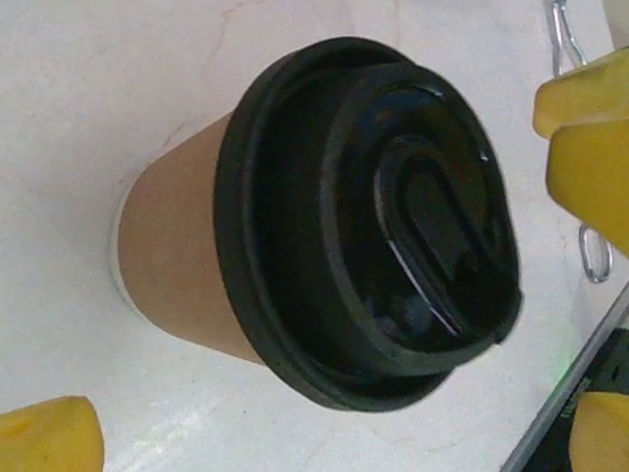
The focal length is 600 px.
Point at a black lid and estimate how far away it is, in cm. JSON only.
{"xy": [366, 250], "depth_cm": 12.2}
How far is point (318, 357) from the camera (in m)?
0.123
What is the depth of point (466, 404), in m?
0.310
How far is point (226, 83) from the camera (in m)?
0.227
